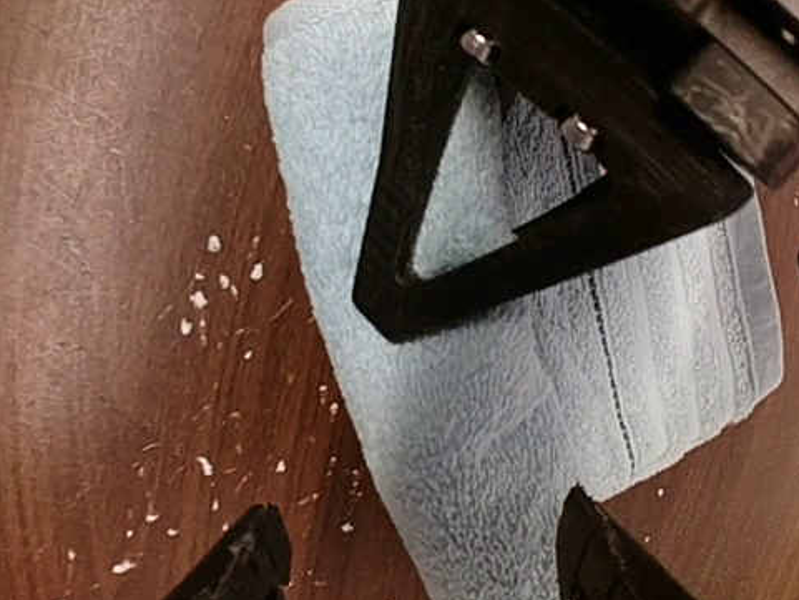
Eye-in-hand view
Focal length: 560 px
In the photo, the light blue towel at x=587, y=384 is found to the right of the gripper.
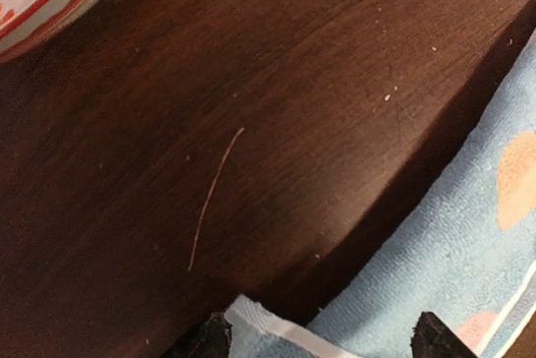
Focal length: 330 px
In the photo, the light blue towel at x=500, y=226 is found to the right of the gripper.
